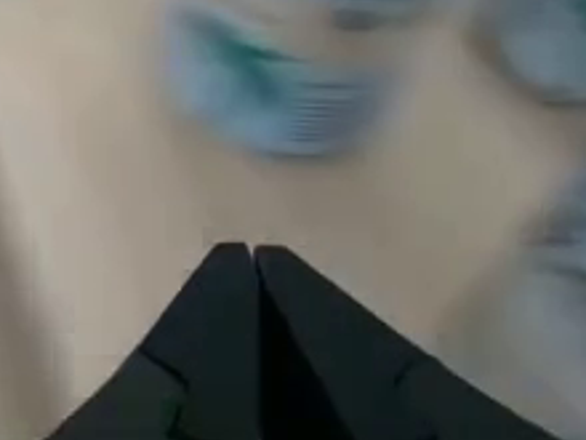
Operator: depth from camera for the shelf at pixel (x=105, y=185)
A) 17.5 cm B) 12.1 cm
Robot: A) 17.5 cm
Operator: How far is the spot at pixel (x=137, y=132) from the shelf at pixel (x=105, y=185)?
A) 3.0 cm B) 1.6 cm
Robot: B) 1.6 cm
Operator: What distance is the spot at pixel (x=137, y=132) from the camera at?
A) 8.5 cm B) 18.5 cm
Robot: B) 18.5 cm
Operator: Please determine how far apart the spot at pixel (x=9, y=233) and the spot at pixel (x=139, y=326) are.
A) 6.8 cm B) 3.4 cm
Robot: B) 3.4 cm
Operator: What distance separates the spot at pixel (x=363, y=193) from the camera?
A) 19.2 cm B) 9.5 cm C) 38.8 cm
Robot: A) 19.2 cm
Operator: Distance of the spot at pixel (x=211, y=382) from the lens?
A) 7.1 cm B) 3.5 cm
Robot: A) 7.1 cm
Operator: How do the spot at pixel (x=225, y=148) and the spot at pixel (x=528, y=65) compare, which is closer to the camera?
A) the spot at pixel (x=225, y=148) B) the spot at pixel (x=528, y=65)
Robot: A) the spot at pixel (x=225, y=148)
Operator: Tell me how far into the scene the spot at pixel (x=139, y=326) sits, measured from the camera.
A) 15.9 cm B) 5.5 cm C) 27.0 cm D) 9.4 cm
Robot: A) 15.9 cm
